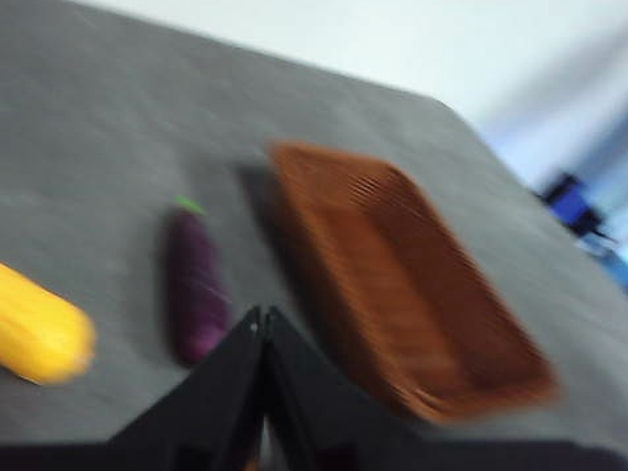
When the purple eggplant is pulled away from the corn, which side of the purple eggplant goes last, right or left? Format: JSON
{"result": "left"}
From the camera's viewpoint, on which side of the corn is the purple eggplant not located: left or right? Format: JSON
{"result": "left"}
